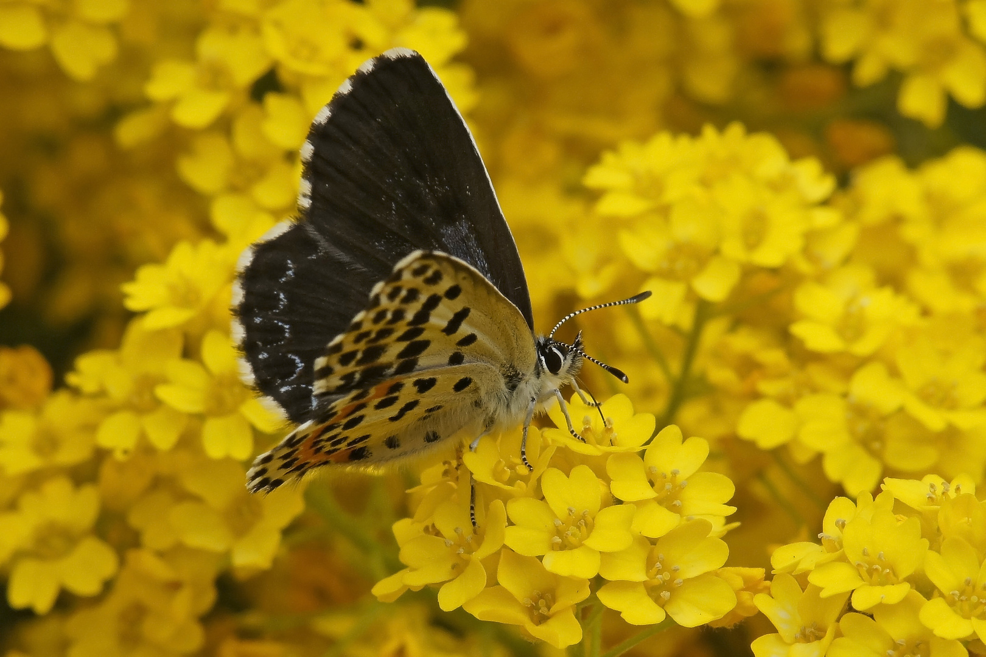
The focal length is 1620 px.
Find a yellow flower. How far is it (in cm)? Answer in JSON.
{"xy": [669, 578], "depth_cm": 5.2}
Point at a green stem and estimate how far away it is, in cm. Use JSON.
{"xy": [685, 364], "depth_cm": 6.5}
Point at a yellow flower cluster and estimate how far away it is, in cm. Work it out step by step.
Pixel: (575, 528)
Opposite edges: (397, 537), (734, 510)
Size in pixels = √((734 − 397)² + (537 − 510)²) = 338 px
Actual size ≈ 1.1 cm
Depth = focal length × actual size / size in pixels = 1620 × 1.1 / 338 = 5.3 cm
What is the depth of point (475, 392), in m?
0.056
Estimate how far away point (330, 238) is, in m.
0.058
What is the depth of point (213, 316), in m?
0.063
